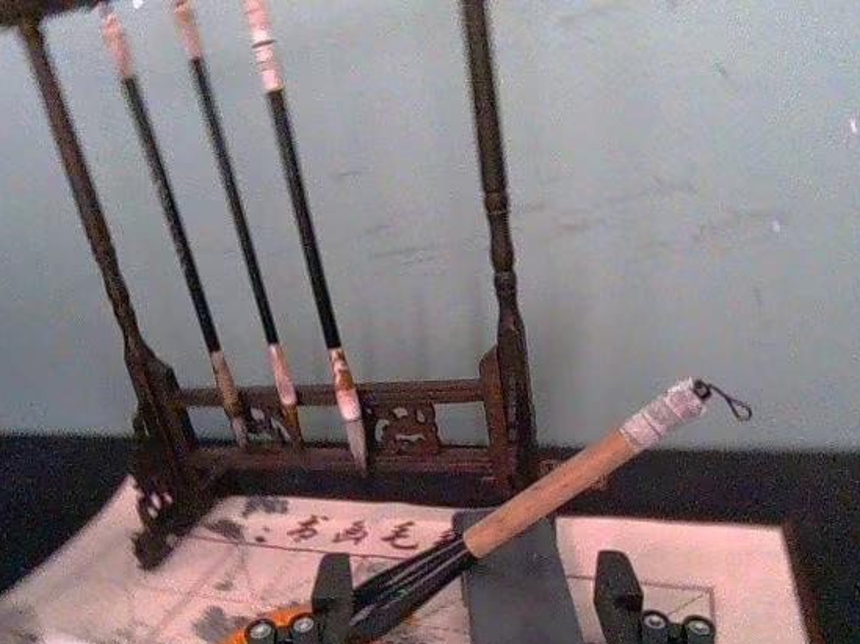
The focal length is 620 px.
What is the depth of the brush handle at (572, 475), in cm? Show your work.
Real size ≈ 11.0 cm
Edge pixels: (467, 545), (696, 394)
Size in the image = √((696 − 467)² + (545 − 394)²) = 274 px
Distance from the camera = focal length × real size / size in the image = 620 × 11.0 / 274 = 24.9 cm
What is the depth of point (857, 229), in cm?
35.9
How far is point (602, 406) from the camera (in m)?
0.458
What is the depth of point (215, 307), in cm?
53.4
